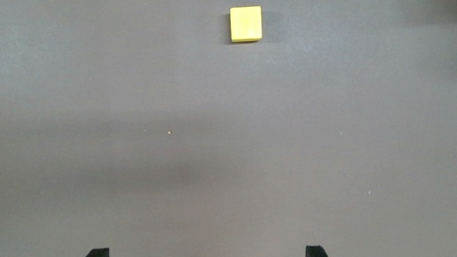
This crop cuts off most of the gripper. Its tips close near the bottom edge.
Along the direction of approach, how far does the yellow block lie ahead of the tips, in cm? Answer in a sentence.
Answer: Moving straight along its axis, the tool tip reaches the level of the yellow block after 38.9 centimetres.
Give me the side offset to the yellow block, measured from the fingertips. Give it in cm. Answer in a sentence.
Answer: With respect to the gripper tips, the lateral displacement of the yellow block is 4.0 centimetres to the right.
